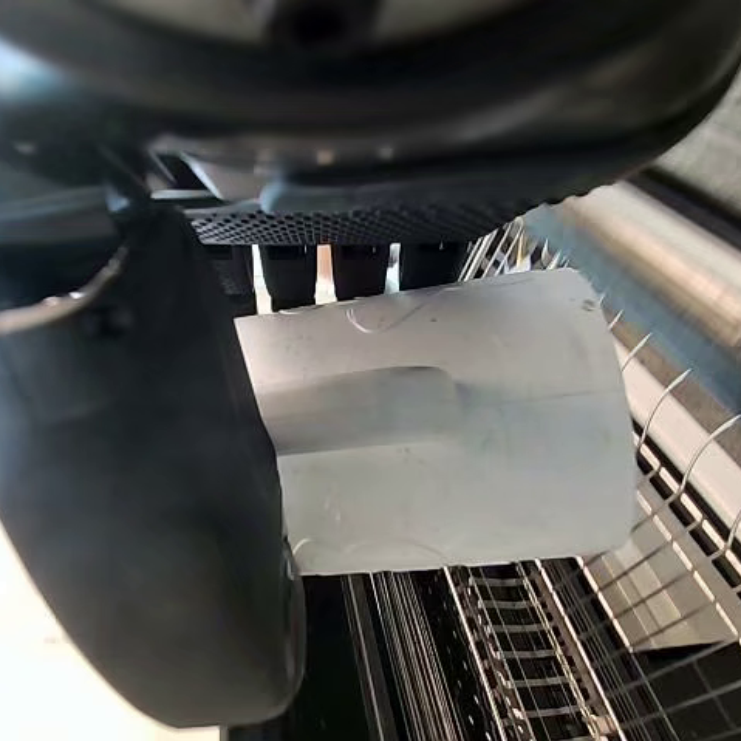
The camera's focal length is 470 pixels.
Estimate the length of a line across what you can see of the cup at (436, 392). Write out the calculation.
True size ~ 5.9 cm
Edge pixels: (420, 291), (465, 564)
Apparent size = sqrt((465 - 420)**2 + (564 - 291)**2) = 277 px
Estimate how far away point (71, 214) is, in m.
0.047
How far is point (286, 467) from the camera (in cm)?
8.8
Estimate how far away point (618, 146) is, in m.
0.051
